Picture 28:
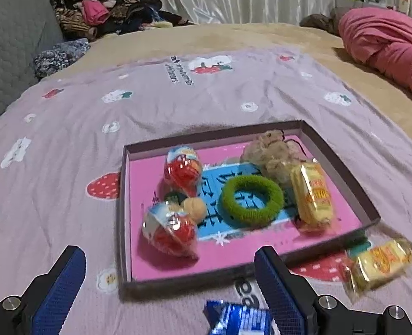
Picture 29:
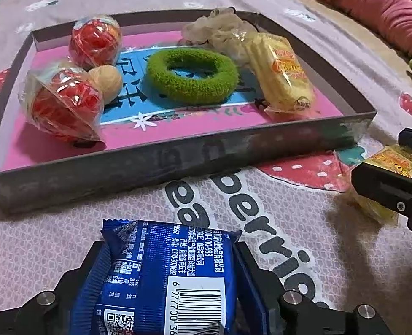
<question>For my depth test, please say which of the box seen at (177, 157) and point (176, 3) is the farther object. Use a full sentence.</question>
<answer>Checking the box seen at (177, 157) against point (176, 3), the farther from the camera turns out to be point (176, 3).</answer>
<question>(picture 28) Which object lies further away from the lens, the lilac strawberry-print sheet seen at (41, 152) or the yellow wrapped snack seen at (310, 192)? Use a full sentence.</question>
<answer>Of the lilac strawberry-print sheet seen at (41, 152) and the yellow wrapped snack seen at (310, 192), the one with the larger depth is the lilac strawberry-print sheet.</answer>
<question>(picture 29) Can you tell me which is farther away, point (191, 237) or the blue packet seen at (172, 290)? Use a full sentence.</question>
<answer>As for point (191, 237) and the blue packet seen at (172, 290), the farther away is point (191, 237).</answer>
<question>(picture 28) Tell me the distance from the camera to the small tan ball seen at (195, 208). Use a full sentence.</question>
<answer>Relative to the camera, the small tan ball seen at (195, 208) sits at a depth of 0.293 m.</answer>
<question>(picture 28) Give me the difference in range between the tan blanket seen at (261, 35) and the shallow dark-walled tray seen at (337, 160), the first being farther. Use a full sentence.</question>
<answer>The depth of the tan blanket seen at (261, 35) exceeds that of the shallow dark-walled tray seen at (337, 160) by 0.751 m.</answer>
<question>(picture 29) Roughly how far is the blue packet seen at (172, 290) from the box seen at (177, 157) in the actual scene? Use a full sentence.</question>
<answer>The direct distance between the blue packet seen at (172, 290) and the box seen at (177, 157) works out to 0.077 m.</answer>
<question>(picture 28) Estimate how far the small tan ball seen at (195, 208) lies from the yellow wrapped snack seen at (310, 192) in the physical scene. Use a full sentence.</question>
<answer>Going straight from the yellow wrapped snack seen at (310, 192) to the small tan ball seen at (195, 208) covers 0.136 m.</answer>
